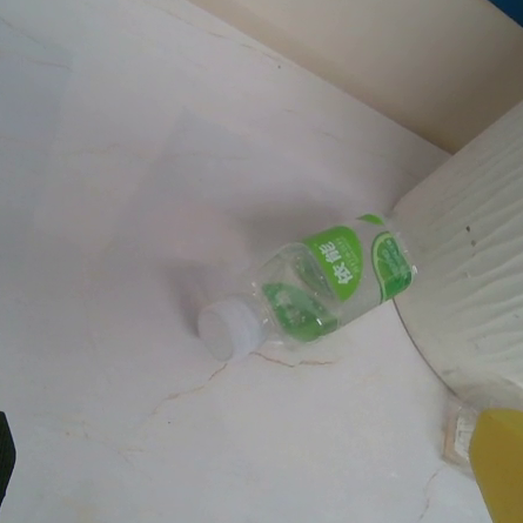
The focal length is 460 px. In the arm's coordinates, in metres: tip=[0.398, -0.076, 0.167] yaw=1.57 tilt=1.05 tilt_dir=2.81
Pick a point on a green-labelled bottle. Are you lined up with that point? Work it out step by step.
Green-labelled bottle: pixel (326, 288)
Going straight down, the gripper lands at: (79, 483)
Offset right in the picture: about 0.105 m
Offset up in the picture: about 0.096 m
Picture right, in the arm's axes = (cos(yaw), sin(yaw)) = (cos(1.57), sin(1.57)) = (0.001, 1.000)
Picture up, in the arm's axes = (-sin(yaw), cos(yaw)) = (-1.000, 0.001)
Move = offset right * picture right + offset up * picture up = 0.105 * (0.001, 1.000) + 0.096 * (-1.000, 0.001) = (-0.096, 0.105) m
Target = tip + move = (0.398, -0.076) + (-0.096, 0.105) = (0.302, 0.029) m
Length of the move = sqrt((-0.096)^2 + 0.105^2) = 0.142 m
Lined up (within 0.02 m)? 0.142 >= 0.02, so no
